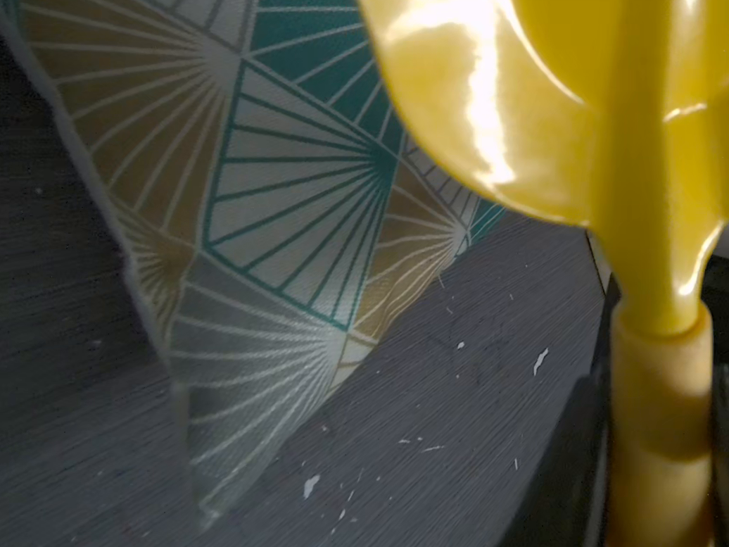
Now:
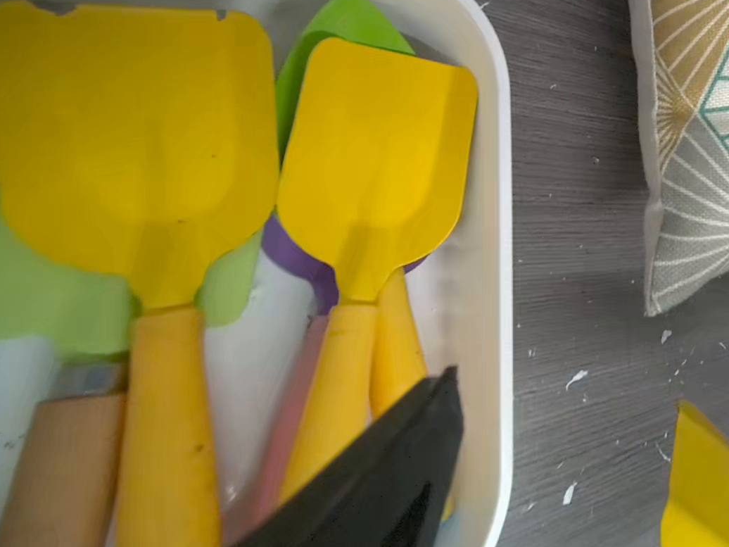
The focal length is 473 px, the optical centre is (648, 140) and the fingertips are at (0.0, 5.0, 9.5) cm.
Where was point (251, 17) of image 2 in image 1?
out of view
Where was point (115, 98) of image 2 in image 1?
out of view
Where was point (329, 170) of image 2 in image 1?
out of view
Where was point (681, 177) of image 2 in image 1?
[196, 341]
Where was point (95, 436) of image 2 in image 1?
out of view
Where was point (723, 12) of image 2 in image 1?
[195, 116]
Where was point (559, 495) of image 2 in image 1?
out of view
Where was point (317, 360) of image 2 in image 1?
out of view
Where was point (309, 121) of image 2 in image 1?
out of view
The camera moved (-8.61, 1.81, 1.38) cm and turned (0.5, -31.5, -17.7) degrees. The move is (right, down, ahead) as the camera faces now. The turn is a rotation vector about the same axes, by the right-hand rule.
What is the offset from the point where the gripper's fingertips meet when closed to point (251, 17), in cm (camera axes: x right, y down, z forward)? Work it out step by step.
Same point in image 1: out of view, so can't triangulate
Depth ≈ 17.8 cm
Right of the camera ≈ -15.0 cm
Down from the camera ≈ -4.3 cm
From the fingertips = (right, down, depth) − fingertips = (-15.0, -4.3, 17.8) − (0.0, 5.0, 9.5) = (-15.0, -9.3, 8.3) cm
Between the fingers? no
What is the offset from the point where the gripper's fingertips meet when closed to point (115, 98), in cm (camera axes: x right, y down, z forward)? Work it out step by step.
Same point in image 1: out of view, so can't triangulate
Depth ≈ 15.7 cm
Right of the camera = (x − centre x) × depth / focal length = (115 − 648) × 15.7 / 473 = -17.7 cm
Down from the camera = (y − centre y) × depth / focal length = (98 − 140) × 15.7 / 473 = -1.4 cm
From the fingertips = (right, down, depth) − fingertips = (-17.7, -1.4, 15.7) − (0.0, 5.0, 9.5) = (-17.7, -6.4, 6.2) cm
Between the fingers? no
